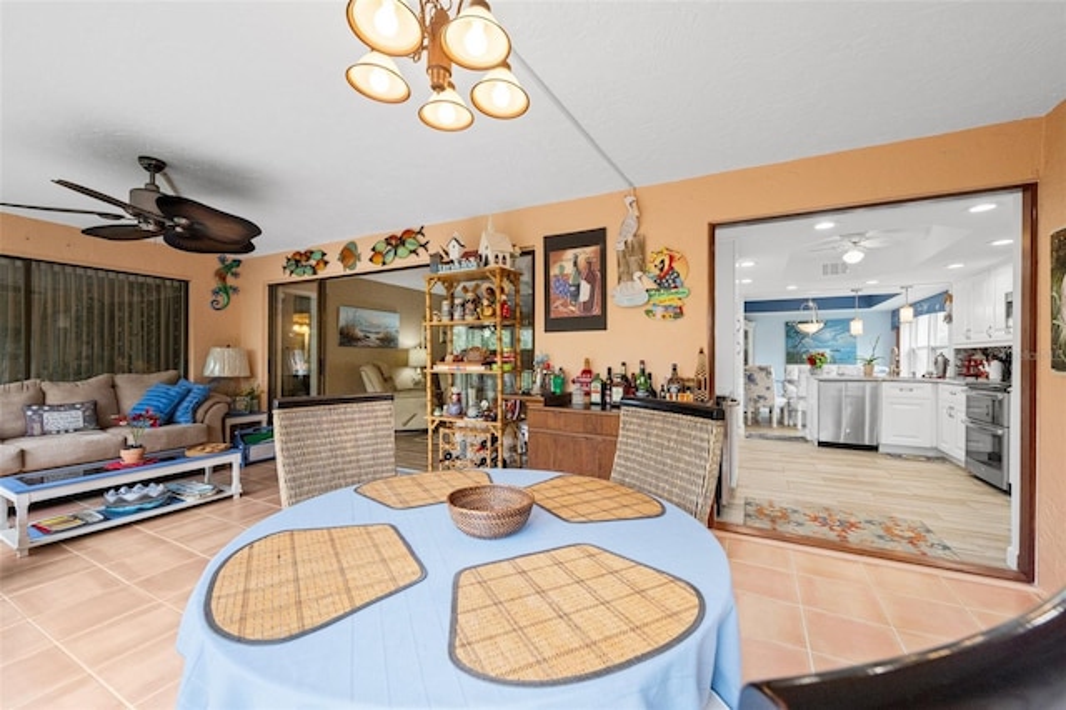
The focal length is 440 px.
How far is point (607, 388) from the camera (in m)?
3.127
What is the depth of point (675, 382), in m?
2.918
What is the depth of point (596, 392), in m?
3.129
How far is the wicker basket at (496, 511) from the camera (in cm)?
104.6
